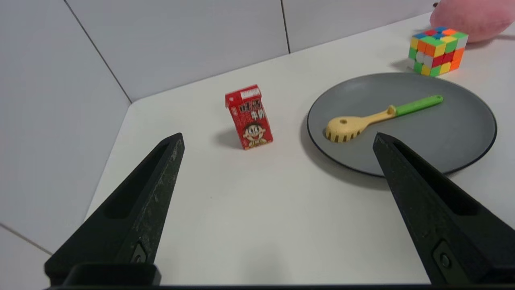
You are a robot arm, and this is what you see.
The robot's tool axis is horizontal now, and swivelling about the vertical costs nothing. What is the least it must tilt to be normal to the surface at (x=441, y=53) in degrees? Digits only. 1
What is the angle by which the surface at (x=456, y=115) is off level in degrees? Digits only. 19
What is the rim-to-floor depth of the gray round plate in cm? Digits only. 1.7
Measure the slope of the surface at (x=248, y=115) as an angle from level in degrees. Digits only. 90
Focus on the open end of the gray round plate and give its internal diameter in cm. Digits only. 20.6
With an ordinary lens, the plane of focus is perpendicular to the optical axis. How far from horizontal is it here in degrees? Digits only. 49
